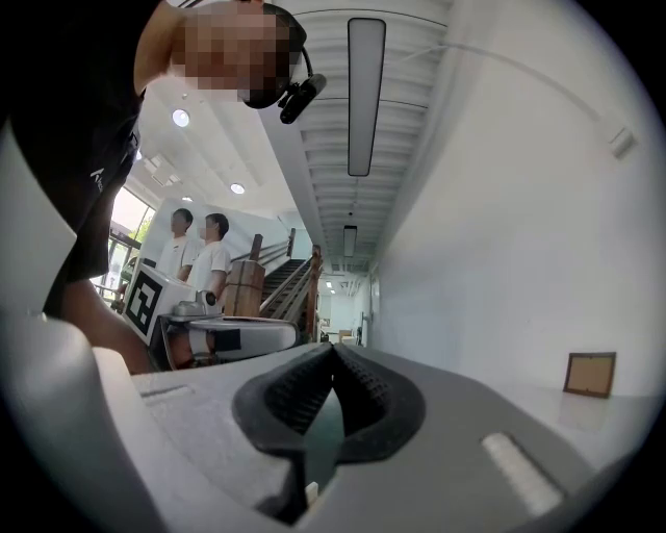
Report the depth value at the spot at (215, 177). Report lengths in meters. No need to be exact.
The depth at the spot at (215, 177) is 2.5 m.
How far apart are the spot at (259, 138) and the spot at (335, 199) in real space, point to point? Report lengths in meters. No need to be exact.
The spot at (259, 138) and the spot at (335, 199) sit about 1.5 m from each other.
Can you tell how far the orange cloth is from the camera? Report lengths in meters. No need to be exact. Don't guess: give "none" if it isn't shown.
none
